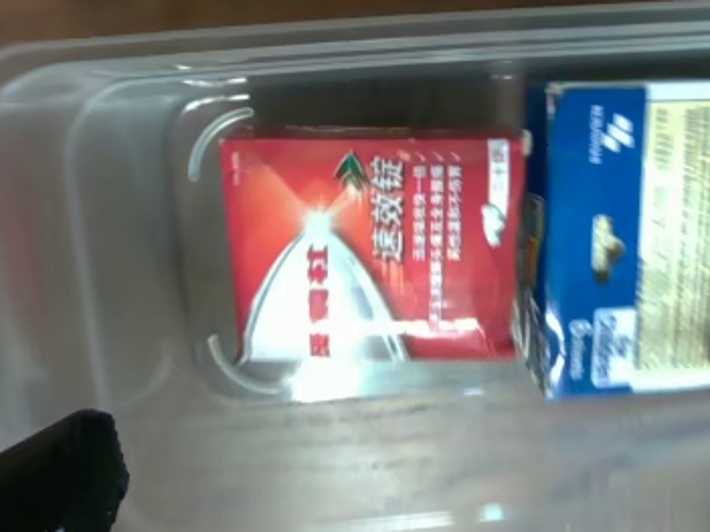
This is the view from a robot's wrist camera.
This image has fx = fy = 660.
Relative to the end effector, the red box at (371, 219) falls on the left.
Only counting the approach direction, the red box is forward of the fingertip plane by 9.7 centimeters.
